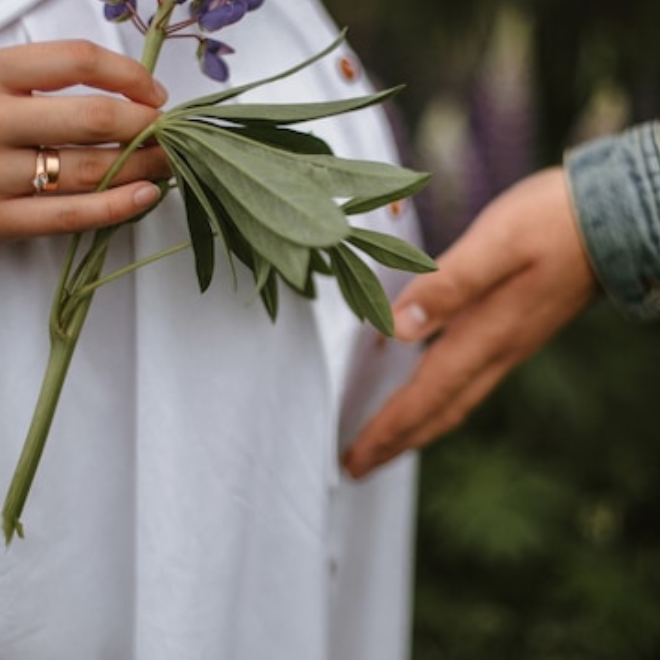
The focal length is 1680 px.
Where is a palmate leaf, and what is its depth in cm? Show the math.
Location: (287, 195)
Endpoints: (170, 111), (431, 269)
Size in pixels = √((431 - 170)² + (269 - 111)²) = 305 px
True size ≈ 11.5 cm
Distance = focal length · true size / size in pixels = 1680 · 11.5 / 305 = 63.3 cm
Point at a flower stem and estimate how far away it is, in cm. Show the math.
Location: (41, 421)
Endpoints: (6, 543), (91, 295)
Size in pixels = √((91 - 6)² + (543 - 295)²) = 262 px
True size ≈ 10.0 cm
Distance = focal length · true size / size in pixels = 1680 · 10.0 / 262 = 64.1 cm
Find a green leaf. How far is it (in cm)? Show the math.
Location: (333, 170)
Endpoints: (197, 127), (418, 190)
Size in pixels = √((418 - 197)² + (190 - 127)²) = 230 px
True size ≈ 8.6 cm
Distance = focal length · true size / size in pixels = 1680 · 8.6 / 230 = 62.8 cm
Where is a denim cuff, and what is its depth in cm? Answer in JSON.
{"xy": [637, 223], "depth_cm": 79.4}
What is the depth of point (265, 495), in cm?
74.3
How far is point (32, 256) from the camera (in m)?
0.69
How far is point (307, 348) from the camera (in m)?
0.75
